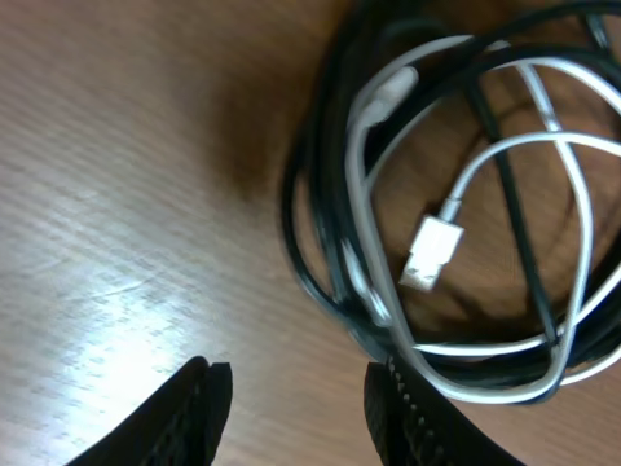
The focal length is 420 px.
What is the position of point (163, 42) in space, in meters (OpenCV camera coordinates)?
(-0.041, -0.053, 0.115)

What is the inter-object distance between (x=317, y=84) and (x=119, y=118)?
0.06 metres

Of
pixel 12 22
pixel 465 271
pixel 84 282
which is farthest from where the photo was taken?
pixel 465 271

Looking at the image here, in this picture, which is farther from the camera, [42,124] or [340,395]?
[340,395]

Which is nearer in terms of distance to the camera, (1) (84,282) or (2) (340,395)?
(1) (84,282)

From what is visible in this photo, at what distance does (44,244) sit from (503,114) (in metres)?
0.15

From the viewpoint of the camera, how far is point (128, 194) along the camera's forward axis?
126 mm

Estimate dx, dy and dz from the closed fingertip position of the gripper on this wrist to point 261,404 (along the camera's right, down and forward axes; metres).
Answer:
(-0.015, 0.032, 0.064)

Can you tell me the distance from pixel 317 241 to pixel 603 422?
172 millimetres

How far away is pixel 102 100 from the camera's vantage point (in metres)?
0.12

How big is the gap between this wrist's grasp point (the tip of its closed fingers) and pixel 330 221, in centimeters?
5.3

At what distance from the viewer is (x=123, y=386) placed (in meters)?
0.14

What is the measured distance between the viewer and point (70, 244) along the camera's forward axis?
127mm

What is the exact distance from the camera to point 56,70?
11.2 cm

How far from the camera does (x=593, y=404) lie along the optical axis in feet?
0.64

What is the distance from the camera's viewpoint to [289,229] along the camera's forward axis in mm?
138

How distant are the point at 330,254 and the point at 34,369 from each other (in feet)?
0.35

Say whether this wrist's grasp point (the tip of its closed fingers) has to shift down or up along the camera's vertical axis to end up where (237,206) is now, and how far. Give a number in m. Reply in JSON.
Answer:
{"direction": "up", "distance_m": 0.042}

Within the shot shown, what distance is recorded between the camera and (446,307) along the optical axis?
0.532ft

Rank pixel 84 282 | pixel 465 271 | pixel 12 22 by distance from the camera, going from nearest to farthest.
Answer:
pixel 12 22 < pixel 84 282 < pixel 465 271

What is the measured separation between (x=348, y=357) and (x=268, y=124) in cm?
9.1

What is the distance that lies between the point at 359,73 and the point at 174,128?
0.06 m

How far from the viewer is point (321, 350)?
15.7 cm

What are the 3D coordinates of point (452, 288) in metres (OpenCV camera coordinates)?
(0.053, 0.021, 0.160)

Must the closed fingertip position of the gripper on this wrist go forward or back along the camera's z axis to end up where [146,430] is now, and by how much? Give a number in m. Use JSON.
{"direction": "back", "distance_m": 0.033}

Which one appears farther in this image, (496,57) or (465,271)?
(465,271)

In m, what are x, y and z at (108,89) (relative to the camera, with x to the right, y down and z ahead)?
(-0.057, -0.040, 0.116)
